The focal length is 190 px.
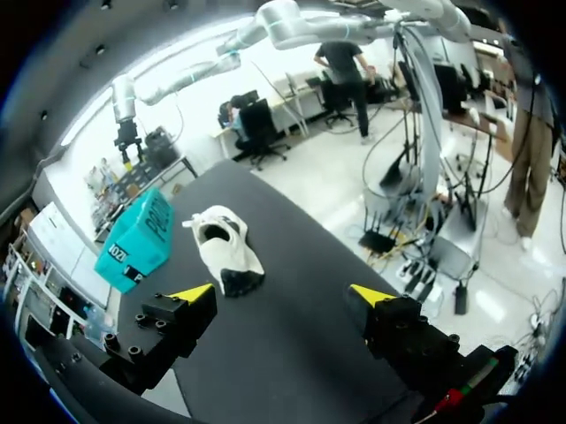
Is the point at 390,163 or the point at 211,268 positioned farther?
the point at 390,163

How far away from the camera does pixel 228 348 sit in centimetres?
24.4

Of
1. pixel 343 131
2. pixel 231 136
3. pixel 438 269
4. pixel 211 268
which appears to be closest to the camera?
pixel 211 268

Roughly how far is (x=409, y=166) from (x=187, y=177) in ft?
10.84

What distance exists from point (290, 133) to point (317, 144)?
1.08m

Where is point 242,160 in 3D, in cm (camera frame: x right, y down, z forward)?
(-74.7, -103.8, 327.4)

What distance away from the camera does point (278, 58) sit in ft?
8.64

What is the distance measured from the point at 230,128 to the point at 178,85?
6.759 feet

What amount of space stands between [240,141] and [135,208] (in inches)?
91.48

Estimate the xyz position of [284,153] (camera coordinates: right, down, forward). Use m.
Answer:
(0.015, -1.013, 2.863)

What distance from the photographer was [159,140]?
2166 mm

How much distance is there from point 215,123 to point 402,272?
10.812 ft

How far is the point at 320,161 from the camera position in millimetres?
2271

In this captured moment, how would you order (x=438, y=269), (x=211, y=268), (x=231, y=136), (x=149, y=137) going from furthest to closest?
(x=231, y=136), (x=149, y=137), (x=438, y=269), (x=211, y=268)

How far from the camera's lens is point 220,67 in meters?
0.60

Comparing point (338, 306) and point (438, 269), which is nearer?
point (338, 306)

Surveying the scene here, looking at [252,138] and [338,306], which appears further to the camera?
[252,138]

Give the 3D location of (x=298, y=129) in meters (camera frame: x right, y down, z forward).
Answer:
(0.316, -1.833, 3.612)

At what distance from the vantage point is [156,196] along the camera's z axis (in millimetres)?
673

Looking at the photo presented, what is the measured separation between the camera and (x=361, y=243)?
1.02 meters

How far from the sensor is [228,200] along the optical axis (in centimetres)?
62.3

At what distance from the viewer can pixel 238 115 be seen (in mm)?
2098

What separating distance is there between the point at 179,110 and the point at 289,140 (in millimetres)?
2060
